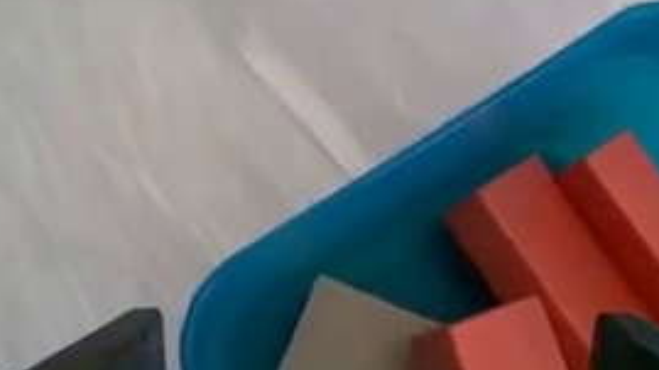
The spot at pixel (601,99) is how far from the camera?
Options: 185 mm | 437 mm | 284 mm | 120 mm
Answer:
185 mm
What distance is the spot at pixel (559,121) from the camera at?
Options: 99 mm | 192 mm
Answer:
192 mm
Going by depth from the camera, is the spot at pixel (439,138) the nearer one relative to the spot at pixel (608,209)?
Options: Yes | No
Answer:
Yes
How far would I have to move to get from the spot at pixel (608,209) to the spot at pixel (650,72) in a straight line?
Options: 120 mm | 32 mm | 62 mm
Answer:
32 mm
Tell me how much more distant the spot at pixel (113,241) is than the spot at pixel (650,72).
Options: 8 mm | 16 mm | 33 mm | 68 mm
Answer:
33 mm
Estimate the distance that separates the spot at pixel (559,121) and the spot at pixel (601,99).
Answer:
11 mm
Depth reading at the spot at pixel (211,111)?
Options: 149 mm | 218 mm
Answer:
218 mm
